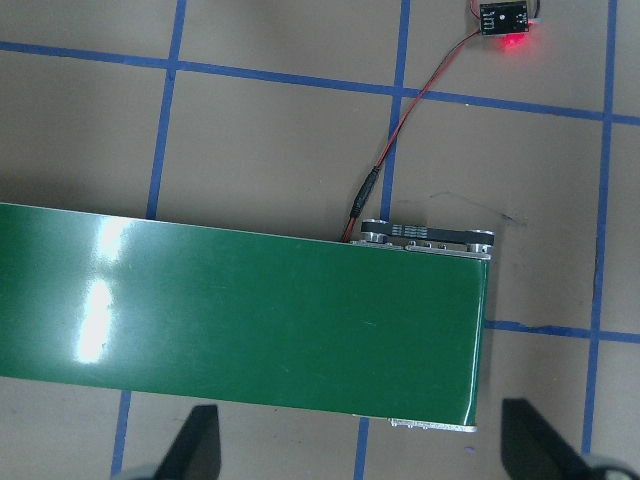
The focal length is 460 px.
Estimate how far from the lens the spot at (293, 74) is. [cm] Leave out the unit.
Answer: 49.0
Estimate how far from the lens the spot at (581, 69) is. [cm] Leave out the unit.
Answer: 50.7
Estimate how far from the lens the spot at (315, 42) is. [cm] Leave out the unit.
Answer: 49.3
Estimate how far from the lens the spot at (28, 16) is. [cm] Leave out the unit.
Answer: 47.8
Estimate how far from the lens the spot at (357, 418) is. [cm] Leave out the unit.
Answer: 47.7
